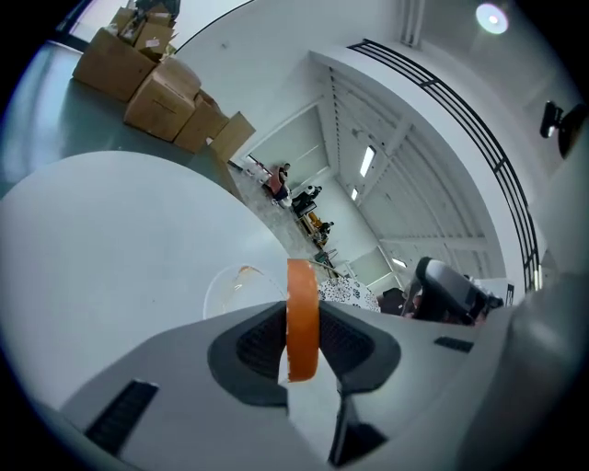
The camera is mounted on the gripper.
So which is further, the spot at (199, 164) or the spot at (323, 166)? the spot at (323, 166)
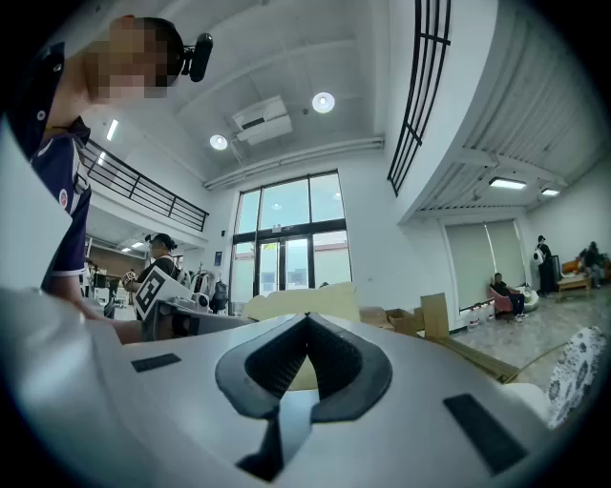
So which is further, the spot at (382, 233) or the spot at (317, 213)? the spot at (317, 213)
